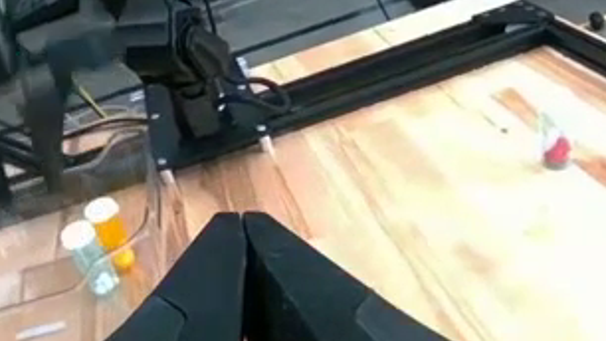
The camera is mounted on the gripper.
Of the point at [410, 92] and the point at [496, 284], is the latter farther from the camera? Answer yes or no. No.
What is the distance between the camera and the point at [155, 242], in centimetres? 57.1
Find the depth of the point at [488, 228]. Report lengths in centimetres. 51.0
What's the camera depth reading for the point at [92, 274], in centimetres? 51.2
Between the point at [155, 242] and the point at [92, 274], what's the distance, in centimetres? 7.4
